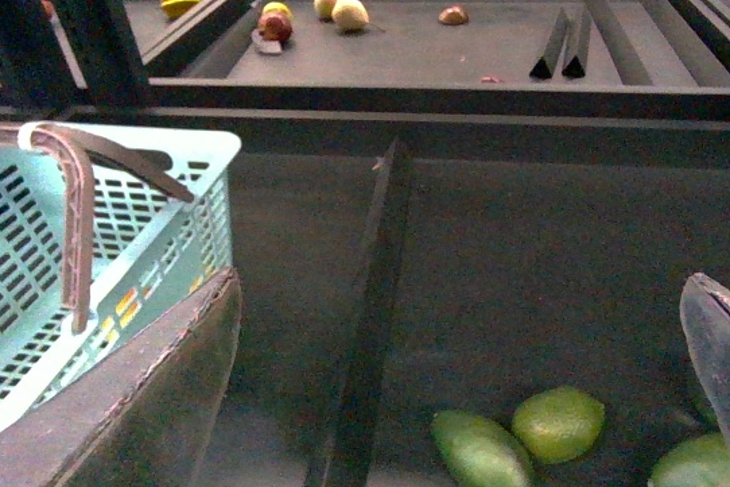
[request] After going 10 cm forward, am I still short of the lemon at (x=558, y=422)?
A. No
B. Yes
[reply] B.
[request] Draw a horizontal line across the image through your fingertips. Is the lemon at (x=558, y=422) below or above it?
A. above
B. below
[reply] B.
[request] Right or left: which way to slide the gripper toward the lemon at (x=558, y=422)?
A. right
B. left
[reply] A.
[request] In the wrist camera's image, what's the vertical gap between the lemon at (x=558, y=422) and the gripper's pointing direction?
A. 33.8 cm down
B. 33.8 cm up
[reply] A.
